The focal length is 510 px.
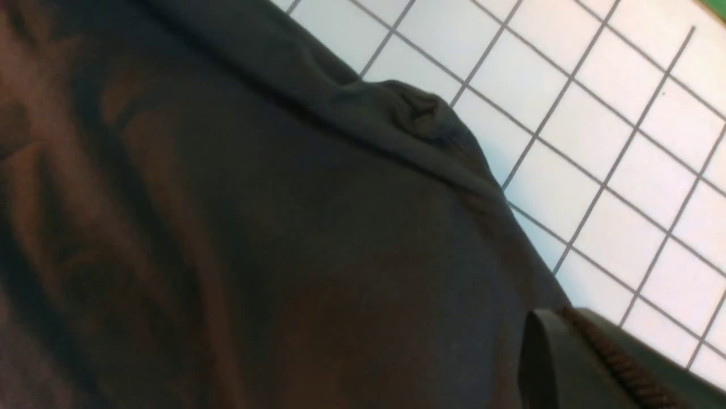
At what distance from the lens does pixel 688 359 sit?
0.952 feet

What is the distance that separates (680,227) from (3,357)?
34.2cm

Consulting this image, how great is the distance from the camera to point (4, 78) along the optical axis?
0.22 metres

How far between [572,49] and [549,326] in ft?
0.74

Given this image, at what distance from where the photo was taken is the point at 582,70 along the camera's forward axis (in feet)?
0.94

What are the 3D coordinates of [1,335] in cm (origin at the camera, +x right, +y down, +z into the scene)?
(-14.9, 5.2, 21.1)

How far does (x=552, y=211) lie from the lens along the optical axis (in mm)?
282

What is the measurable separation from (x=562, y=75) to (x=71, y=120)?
24.7cm

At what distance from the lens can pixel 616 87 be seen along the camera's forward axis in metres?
0.29

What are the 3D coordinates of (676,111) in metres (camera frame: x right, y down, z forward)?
(0.178, -0.056, 0.293)

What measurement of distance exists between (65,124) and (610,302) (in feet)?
0.94

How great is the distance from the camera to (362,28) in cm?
27.0

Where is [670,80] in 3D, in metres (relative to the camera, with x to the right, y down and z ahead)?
(0.175, -0.074, 0.293)

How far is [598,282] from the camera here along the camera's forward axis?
0.28 meters

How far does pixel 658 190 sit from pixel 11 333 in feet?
1.07

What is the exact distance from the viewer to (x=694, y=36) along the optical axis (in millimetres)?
296

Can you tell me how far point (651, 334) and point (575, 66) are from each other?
155mm

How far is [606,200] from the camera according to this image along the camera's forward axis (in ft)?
0.94
